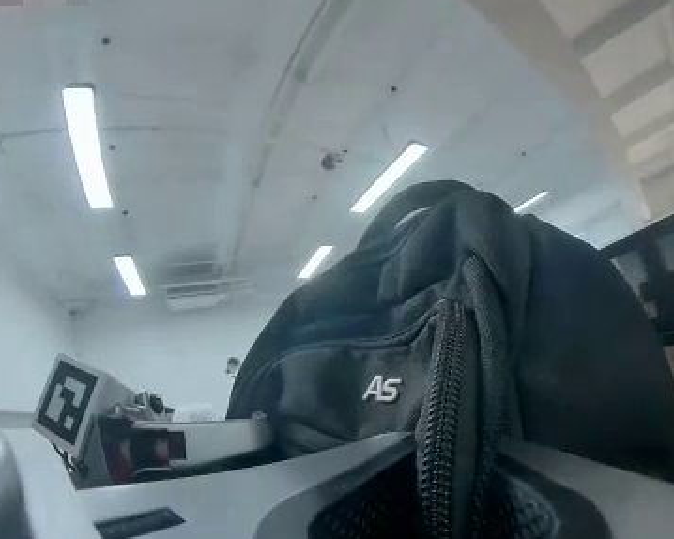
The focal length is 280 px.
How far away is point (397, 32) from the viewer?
2.15 m

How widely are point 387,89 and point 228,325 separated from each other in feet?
15.43

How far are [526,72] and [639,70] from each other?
2.10 meters

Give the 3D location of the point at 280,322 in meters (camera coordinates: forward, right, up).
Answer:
(0.222, -0.043, -0.039)

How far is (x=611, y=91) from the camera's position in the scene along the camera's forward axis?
2.60 metres

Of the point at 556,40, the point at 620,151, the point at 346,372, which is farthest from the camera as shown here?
the point at 620,151

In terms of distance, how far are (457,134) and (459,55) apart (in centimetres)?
131.4

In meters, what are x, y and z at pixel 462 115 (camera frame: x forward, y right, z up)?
(3.222, 1.488, 2.046)

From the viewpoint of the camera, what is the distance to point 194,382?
4.88 meters

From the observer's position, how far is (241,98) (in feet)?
8.10

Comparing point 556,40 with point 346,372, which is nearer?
point 346,372

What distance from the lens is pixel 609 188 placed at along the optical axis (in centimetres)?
365.4

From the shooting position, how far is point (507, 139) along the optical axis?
3733mm

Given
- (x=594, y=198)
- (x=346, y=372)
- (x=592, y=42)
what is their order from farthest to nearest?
(x=594, y=198), (x=592, y=42), (x=346, y=372)

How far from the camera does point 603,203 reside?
3838 mm

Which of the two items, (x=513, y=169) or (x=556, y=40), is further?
(x=513, y=169)

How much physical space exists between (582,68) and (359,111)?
94.78 inches

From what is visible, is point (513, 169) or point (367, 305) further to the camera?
point (513, 169)

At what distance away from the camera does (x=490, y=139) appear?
12.129 feet

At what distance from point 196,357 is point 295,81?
4.61 meters

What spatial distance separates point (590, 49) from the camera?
2.03 m

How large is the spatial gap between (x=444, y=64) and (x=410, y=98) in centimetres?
53.3

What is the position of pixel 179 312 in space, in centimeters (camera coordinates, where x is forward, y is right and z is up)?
(526.5, -290.7, -72.9)
